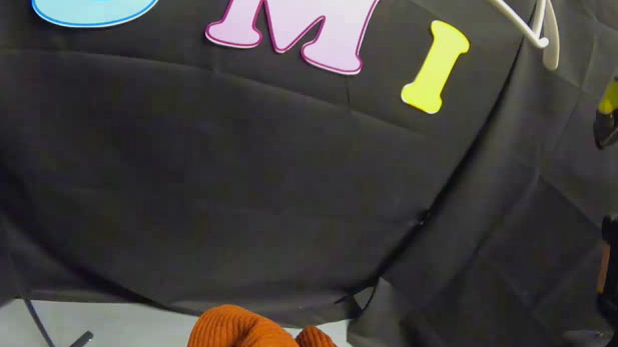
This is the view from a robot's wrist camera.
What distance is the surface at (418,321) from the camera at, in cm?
111.1 cm
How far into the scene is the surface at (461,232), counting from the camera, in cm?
102.9 cm
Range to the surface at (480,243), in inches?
37.8 in
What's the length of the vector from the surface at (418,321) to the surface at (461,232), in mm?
446 mm
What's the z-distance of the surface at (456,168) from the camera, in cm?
102.4 cm
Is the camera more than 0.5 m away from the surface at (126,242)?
yes
